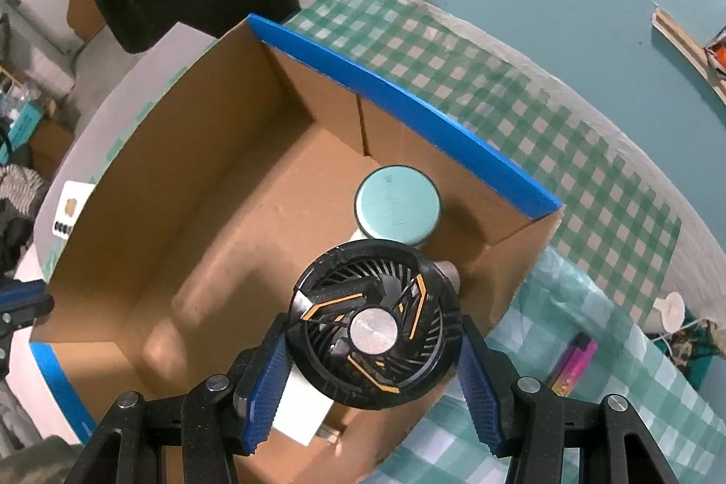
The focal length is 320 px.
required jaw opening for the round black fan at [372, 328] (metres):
0.06
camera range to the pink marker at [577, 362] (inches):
8
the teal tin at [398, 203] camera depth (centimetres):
15
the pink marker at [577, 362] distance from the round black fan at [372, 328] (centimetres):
20
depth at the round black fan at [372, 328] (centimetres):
11
